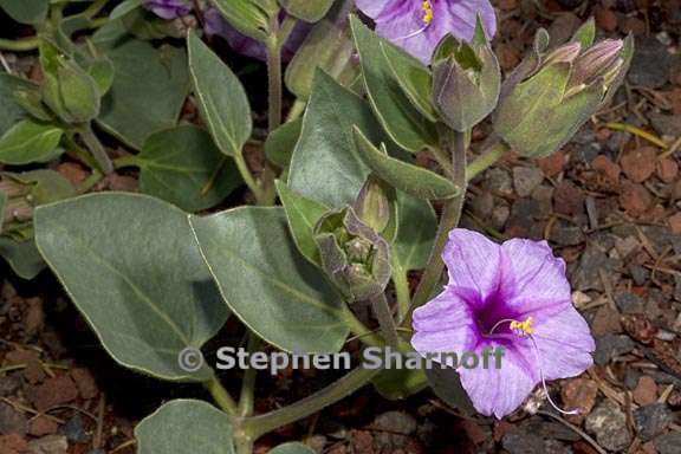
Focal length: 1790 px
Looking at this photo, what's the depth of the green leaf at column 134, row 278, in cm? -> 46.6
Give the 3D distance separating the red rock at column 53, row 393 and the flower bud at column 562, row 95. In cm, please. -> 18.5
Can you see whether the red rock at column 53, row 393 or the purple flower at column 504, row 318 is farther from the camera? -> red rock
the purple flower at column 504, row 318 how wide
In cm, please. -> 4.6
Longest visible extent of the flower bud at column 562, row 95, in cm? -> 3.7
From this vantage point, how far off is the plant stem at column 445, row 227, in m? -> 0.429
